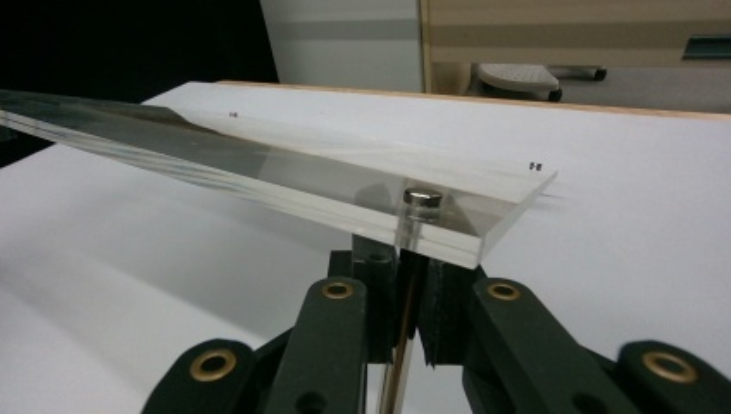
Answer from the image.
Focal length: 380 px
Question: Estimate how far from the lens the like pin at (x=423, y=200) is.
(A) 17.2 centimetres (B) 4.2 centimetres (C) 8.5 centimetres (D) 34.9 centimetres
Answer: (C) 8.5 centimetres

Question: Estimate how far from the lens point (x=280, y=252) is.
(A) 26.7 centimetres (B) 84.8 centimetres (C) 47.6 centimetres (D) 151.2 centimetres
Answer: (A) 26.7 centimetres

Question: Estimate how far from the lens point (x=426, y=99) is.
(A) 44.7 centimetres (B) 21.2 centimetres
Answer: (A) 44.7 centimetres

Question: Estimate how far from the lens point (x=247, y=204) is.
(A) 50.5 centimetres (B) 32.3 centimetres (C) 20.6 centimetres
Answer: (B) 32.3 centimetres

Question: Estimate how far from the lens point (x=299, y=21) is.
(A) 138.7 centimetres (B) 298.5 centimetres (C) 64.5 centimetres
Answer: (A) 138.7 centimetres

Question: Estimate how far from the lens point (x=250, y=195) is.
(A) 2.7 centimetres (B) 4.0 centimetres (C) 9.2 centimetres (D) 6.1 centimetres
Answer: (C) 9.2 centimetres

